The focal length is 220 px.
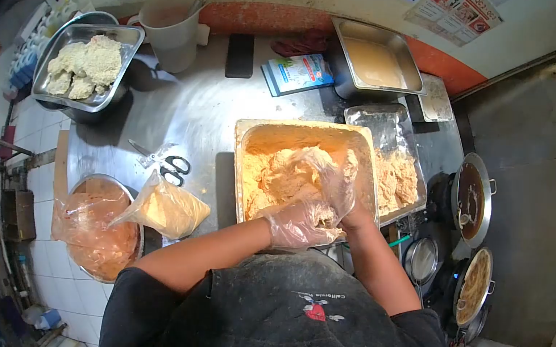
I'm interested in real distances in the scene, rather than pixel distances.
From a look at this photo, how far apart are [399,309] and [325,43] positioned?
0.773 metres

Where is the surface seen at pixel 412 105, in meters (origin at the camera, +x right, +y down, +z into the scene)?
(0.655, -0.346, 0.913)

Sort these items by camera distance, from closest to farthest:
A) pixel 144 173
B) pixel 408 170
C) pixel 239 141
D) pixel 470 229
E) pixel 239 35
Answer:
pixel 239 141 → pixel 144 173 → pixel 239 35 → pixel 408 170 → pixel 470 229

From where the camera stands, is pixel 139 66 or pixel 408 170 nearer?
pixel 139 66

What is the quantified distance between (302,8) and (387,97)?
0.439 m

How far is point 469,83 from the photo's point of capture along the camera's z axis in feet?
3.040

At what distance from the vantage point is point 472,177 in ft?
2.640

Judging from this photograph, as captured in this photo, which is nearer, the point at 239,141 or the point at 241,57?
the point at 239,141

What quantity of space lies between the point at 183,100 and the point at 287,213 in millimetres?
426

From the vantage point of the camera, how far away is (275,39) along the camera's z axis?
0.621m

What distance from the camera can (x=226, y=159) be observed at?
1.838 ft

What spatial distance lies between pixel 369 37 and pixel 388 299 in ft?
2.548

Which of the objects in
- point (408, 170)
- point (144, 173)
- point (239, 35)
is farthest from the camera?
point (408, 170)

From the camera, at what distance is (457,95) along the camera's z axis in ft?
3.445

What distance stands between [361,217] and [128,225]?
0.493m

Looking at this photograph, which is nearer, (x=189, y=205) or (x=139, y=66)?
(x=189, y=205)

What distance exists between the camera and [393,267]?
0.332 meters

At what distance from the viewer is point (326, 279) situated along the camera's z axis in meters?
0.334

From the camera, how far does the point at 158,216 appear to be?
409 millimetres

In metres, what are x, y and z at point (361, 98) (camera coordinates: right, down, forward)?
(0.272, -0.252, 0.667)

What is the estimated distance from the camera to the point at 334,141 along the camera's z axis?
55.1 cm

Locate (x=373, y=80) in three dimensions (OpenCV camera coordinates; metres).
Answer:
(0.302, -0.304, 0.625)

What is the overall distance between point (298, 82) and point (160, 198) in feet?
1.577
